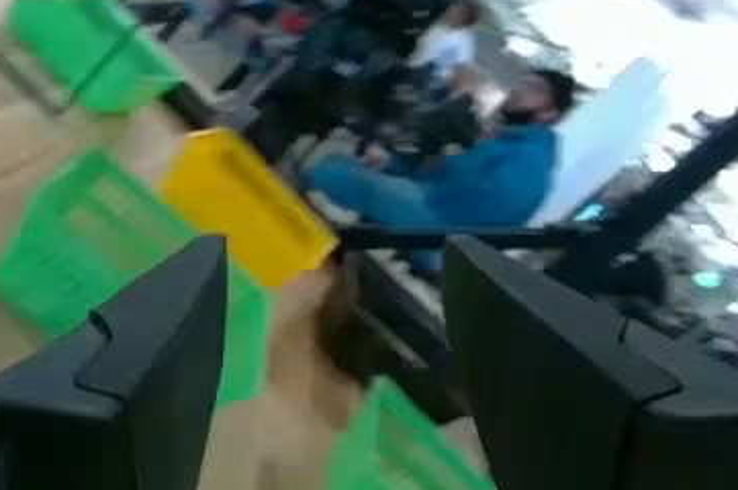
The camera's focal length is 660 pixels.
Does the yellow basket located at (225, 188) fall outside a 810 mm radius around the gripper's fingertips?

No

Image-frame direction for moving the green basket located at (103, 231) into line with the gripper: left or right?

right

